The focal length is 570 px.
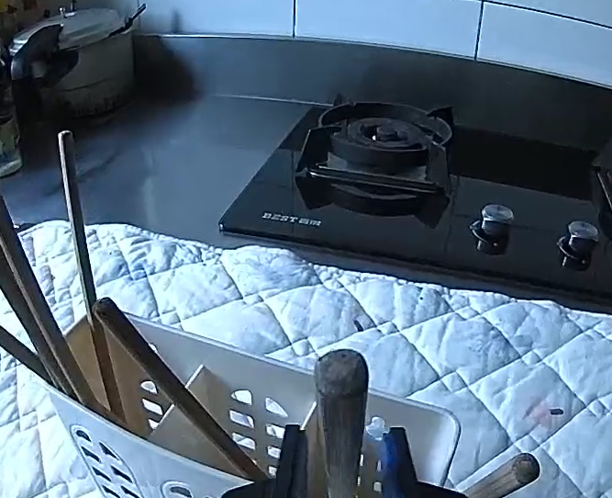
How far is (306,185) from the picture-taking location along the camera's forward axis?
740mm

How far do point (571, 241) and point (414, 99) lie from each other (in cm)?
44.8

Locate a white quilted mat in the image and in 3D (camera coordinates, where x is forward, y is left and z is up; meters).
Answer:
[523,377], at (0.431, -0.178, -0.103)

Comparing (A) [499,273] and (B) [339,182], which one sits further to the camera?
(B) [339,182]

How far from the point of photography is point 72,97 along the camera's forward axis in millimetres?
923

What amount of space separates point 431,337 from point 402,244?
7.30 inches

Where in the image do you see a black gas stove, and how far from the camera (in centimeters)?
[505,220], 63.2 centimeters

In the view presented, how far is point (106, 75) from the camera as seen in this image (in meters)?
0.94

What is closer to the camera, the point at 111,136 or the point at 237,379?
the point at 237,379

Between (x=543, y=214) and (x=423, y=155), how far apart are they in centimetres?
17.9

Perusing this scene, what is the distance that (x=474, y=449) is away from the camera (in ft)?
1.23

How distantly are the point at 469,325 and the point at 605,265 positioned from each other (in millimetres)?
254

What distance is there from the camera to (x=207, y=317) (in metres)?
0.49

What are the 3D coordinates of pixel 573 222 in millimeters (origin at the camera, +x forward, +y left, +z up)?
(627, -321, 37)

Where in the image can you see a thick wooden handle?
(341, 441)

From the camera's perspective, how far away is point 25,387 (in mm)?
420

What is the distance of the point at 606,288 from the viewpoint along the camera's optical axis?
0.57 meters

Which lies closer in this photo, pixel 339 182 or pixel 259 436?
pixel 259 436

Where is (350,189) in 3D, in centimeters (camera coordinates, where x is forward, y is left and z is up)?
(73.5, -5.8, 7.7)

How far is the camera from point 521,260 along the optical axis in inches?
24.28
